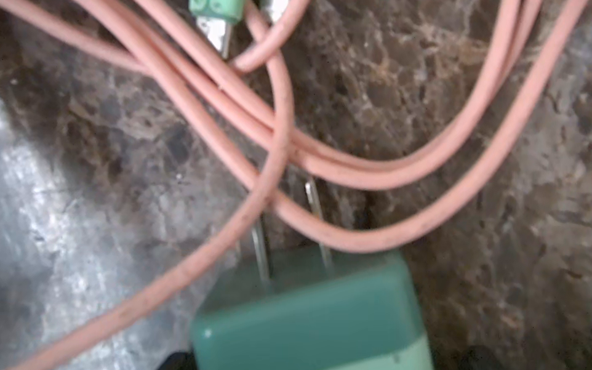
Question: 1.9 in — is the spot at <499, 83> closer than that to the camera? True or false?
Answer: false

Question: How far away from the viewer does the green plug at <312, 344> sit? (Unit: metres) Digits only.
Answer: 0.074

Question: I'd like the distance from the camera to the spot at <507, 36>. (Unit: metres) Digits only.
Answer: 0.081

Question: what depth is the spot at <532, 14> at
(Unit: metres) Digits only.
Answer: 0.082

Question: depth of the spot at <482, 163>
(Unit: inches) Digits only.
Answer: 3.2

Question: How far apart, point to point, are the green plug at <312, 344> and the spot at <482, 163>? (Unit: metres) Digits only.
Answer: 0.046

